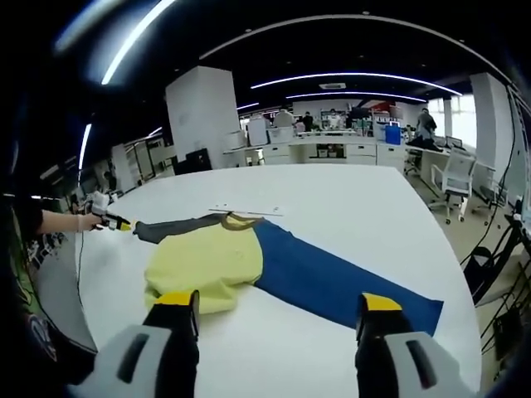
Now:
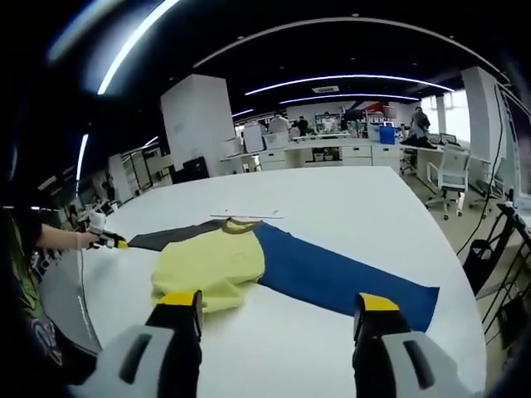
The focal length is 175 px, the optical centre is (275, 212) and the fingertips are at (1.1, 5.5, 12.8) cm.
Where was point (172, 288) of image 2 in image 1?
[167, 286]
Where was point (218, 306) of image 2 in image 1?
[211, 308]
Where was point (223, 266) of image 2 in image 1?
[220, 265]
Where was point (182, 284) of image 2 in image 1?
[178, 282]
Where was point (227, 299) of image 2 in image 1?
[220, 301]
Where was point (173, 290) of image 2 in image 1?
[170, 289]
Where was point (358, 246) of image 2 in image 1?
[359, 249]
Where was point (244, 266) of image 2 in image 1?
[241, 266]
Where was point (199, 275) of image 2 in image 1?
[196, 273]
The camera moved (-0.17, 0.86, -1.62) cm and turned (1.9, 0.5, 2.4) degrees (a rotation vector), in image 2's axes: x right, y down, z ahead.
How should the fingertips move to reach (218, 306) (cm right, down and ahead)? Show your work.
Same point in image 1: (211, 308)
Lens distortion: too large to triangulate
Depth by eye ≈ 23.3 cm
Right of the camera ≈ -8.8 cm
Down from the camera ≈ 14.6 cm
Offset = (right, down, depth) - fingertips = (-8.8, 14.6, 23.3) - (1.1, 5.5, 12.8) = (-9.9, 9.1, 10.5) cm
If I closed now, would that point be between the fingertips? no
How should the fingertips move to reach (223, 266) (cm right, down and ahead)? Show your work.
Same point in image 1: (220, 265)
Lens distortion: small
Corrected for the turn = (220, 265) rotated by (-1.9, -0.5, -2.4) degrees = (220, 274)
Shift in y = 274 - 266 = 8 px, too small to triangulate
Depth by eye ≈ 34.1 cm
Right of the camera ≈ -10.8 cm
Down from the camera ≈ 11.3 cm
Offset = (right, down, depth) - fingertips = (-10.8, 11.3, 34.1) - (1.1, 5.5, 12.8) = (-11.9, 5.8, 21.3) cm
If I closed now, would that point be between the fingertips? no
